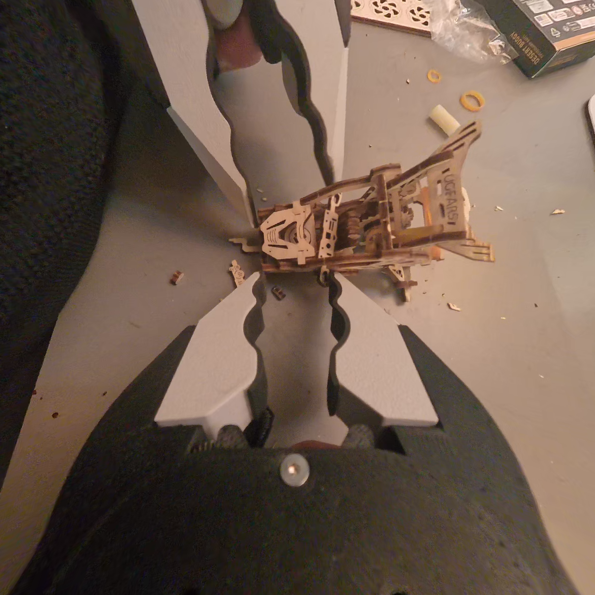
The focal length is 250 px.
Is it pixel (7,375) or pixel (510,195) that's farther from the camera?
pixel (510,195)
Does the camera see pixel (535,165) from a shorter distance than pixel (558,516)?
no
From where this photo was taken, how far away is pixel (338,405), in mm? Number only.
74
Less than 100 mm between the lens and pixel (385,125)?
no
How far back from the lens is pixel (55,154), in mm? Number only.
109
